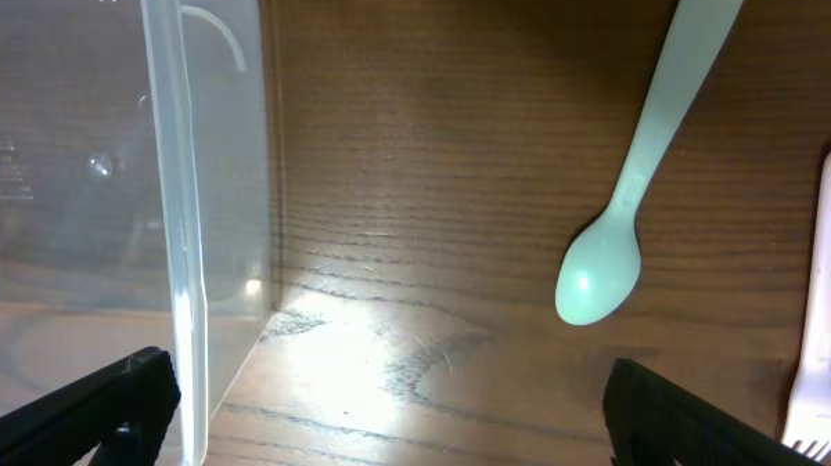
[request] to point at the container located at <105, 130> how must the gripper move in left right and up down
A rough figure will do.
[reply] 14 cm to the left, then 2 cm up.
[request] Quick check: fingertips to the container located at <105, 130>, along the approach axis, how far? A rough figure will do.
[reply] 14 cm.
